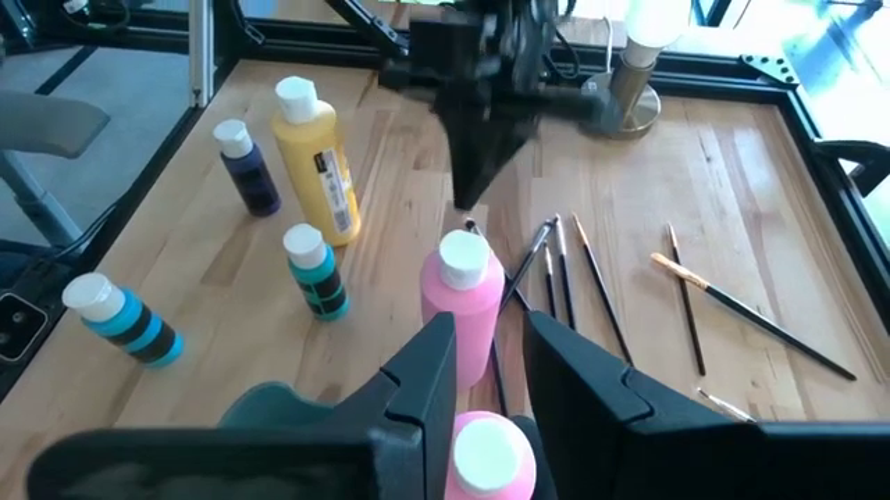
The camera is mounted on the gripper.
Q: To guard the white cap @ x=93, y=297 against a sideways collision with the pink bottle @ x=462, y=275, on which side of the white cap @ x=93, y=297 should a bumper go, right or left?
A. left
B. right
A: B
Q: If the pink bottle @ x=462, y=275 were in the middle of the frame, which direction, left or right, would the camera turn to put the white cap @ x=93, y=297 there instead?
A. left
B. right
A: A
